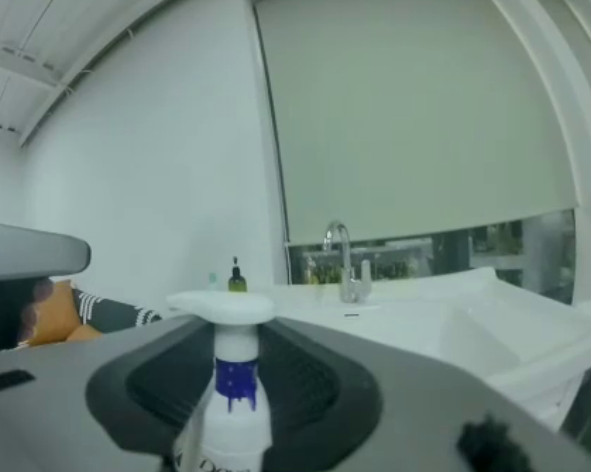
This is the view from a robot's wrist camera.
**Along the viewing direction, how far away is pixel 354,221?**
87.6 centimetres.

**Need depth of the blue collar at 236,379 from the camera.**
9.9 centimetres.

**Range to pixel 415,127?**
80.8 centimetres.

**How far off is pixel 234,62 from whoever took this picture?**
76.1 centimetres.

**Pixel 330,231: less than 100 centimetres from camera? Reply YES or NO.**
YES.

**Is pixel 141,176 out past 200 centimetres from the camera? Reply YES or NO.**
NO.

